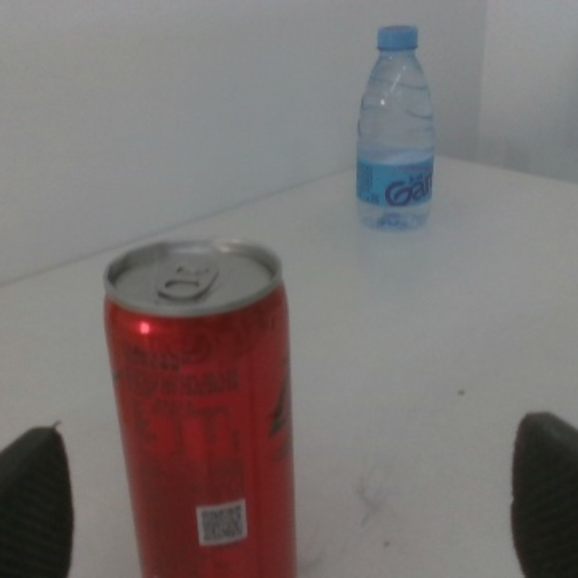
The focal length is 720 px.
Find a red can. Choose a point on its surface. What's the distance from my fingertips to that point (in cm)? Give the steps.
Where the fingertips would meet: at (295, 467), depth ≈ 11.9 cm
Red can: at (195, 302), depth ≈ 19.7 cm
Ahead = object depth - fingertip depth = 19.7 - 11.9 = 7.8 cm
Right of the fingertips ≈ -2.5 cm
Down from the fingertips ≈ -2.6 cm
Total distance = √(ahead² + right² + down²) = √(7.8² + (-2.5)² + (-2.6)²) = 8.6 cm
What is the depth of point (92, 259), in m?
0.607
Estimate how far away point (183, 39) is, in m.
0.614
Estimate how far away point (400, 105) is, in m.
0.582
